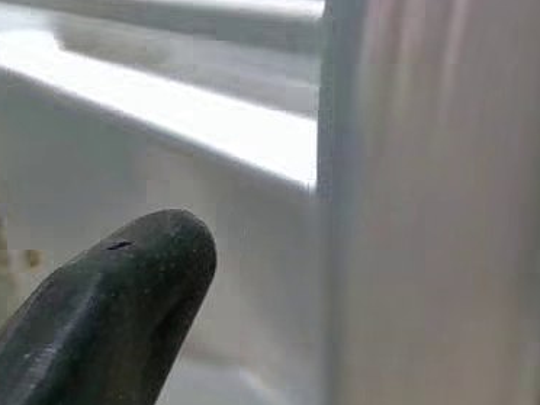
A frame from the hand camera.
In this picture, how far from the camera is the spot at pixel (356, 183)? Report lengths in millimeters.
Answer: 119 millimeters
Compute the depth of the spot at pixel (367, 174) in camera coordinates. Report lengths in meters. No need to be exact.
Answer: 0.12 meters
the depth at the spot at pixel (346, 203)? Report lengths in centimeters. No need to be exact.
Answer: 12 centimeters
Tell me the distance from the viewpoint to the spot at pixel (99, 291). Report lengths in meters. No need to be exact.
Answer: 0.07 meters
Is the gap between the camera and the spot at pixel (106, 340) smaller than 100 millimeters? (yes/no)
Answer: yes
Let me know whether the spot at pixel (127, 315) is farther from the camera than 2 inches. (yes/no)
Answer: yes
